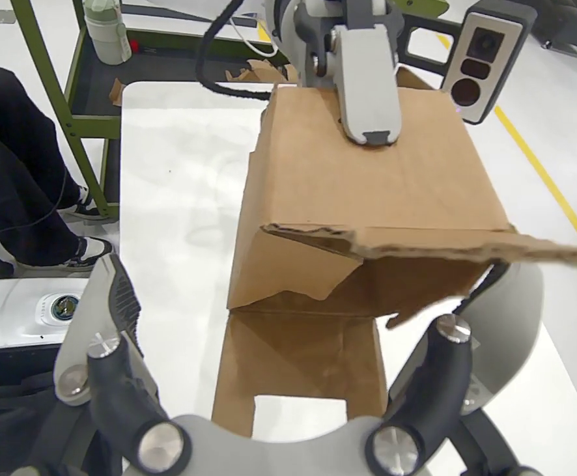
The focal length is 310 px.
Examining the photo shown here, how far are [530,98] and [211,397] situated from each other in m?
3.124

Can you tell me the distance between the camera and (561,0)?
2813mm

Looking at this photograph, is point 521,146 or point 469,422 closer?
point 469,422

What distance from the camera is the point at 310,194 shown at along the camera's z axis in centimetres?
10.7

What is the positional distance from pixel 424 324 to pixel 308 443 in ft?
1.388

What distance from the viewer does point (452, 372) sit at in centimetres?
6.9

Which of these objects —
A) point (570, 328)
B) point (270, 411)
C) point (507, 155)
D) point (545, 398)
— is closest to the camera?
point (270, 411)

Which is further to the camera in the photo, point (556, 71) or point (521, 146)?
point (556, 71)

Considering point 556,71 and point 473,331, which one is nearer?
point 473,331

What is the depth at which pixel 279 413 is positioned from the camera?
346 millimetres

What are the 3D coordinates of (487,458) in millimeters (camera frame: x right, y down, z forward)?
(46, 52, 70)

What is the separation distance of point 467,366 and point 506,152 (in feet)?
7.619

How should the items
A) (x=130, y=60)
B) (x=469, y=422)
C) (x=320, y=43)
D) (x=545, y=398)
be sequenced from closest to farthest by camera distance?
(x=469, y=422)
(x=320, y=43)
(x=545, y=398)
(x=130, y=60)

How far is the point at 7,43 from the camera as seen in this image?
51.22 inches

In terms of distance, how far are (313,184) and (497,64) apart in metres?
0.161

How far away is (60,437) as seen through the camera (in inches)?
2.66

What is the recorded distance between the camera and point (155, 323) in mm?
362

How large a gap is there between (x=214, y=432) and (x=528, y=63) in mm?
3828

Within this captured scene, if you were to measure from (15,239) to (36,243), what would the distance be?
0.045 meters

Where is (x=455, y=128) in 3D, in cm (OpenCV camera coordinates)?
(6.9, -4.6, 13.0)

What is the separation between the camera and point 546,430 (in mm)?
396

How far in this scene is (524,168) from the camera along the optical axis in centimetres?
186.8

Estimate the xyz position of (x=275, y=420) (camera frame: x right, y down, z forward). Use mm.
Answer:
(-18, 202, 342)
